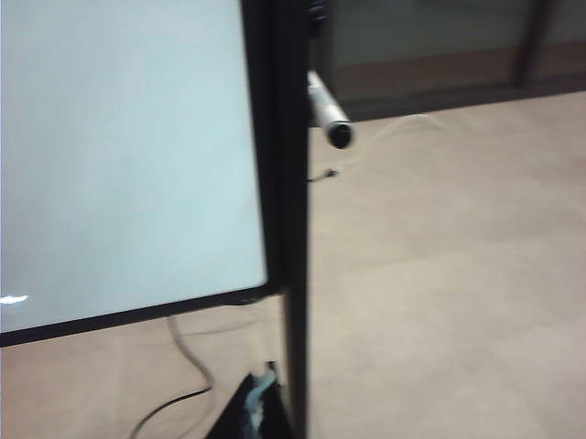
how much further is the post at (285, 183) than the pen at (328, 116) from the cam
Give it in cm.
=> 4.7 cm
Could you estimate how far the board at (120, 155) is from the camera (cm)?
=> 26.9 cm
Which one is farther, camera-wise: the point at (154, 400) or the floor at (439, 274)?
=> The floor at (439, 274)
